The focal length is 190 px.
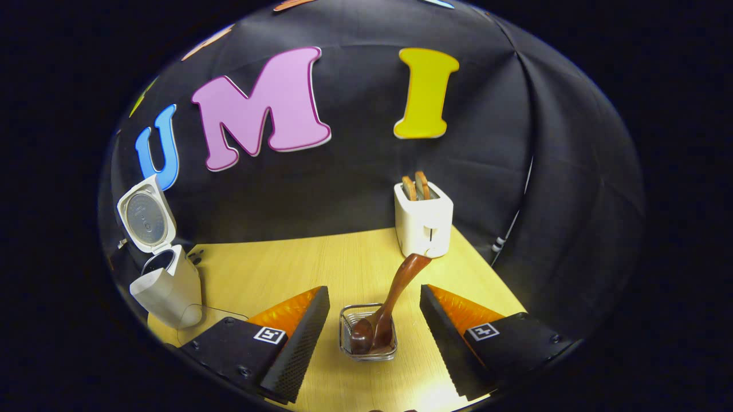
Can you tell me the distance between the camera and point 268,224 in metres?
0.536

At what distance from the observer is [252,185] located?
0.430 metres

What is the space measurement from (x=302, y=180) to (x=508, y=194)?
0.653 metres

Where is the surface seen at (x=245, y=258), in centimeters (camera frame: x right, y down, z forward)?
(-42.1, 18.3, 51.4)

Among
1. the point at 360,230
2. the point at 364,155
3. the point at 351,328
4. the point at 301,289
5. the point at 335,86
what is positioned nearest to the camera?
the point at 351,328

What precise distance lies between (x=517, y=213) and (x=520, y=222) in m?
0.047

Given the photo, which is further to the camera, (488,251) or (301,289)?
(488,251)

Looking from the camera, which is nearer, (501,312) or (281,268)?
(501,312)

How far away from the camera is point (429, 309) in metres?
0.112

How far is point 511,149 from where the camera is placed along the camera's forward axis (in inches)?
16.16

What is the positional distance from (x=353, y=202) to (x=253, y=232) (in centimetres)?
37.3

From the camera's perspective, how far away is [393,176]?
508 mm

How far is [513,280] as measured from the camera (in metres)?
0.480

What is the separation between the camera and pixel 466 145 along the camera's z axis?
0.451m

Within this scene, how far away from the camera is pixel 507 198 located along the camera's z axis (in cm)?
49.7

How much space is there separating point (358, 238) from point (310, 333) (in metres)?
0.500

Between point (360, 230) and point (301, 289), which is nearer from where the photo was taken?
point (301, 289)

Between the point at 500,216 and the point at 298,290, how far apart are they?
69.4 cm

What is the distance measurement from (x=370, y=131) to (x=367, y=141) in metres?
0.029

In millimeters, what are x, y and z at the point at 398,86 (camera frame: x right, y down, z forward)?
(72, -336, 333)

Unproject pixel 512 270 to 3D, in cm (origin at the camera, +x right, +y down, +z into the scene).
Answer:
(53.9, 24.9, 49.4)

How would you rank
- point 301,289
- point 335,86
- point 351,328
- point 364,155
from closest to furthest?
point 351,328
point 335,86
point 301,289
point 364,155

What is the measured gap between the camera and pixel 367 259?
48.6 cm
